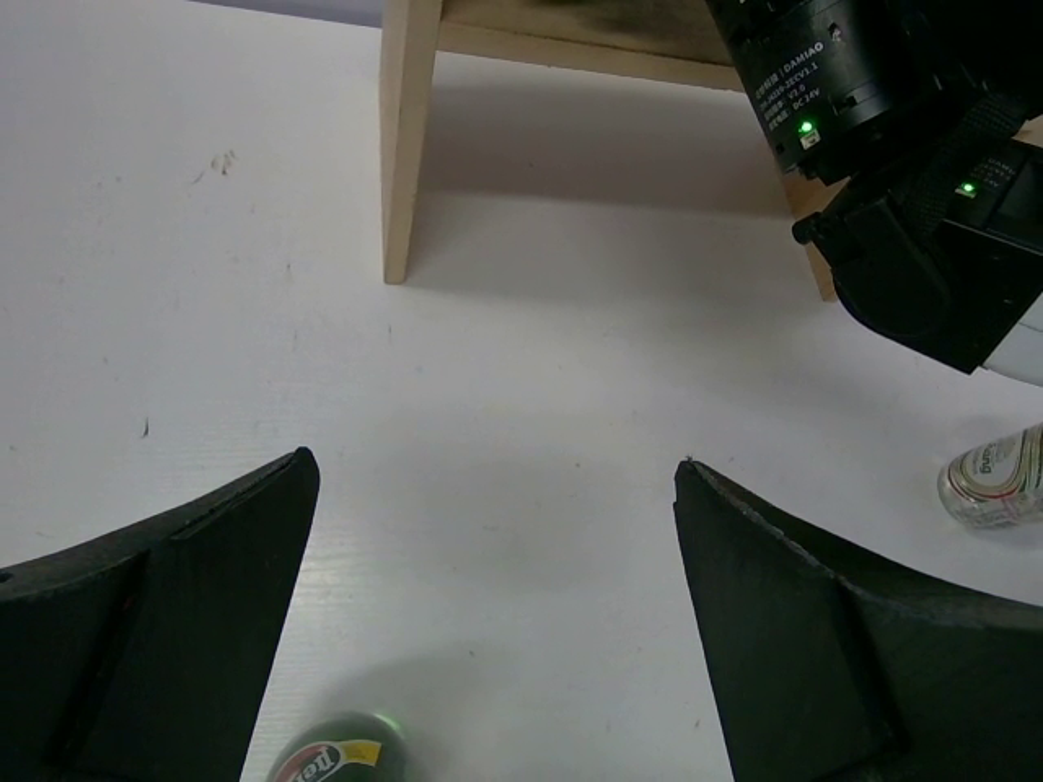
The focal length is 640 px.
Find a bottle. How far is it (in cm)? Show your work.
Location: (990, 487)
Endpoints: (988, 444), (999, 526)
Span in pixels = √((999 − 988)² + (526 − 444)²) = 83 px
Actual span ≈ 6.3 cm
Depth = focal length × actual span / span in pixels = 640 × 6.3 / 83 = 48.6 cm
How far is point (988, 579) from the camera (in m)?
0.492
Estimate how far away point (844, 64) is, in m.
0.215
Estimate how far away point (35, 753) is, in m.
0.068
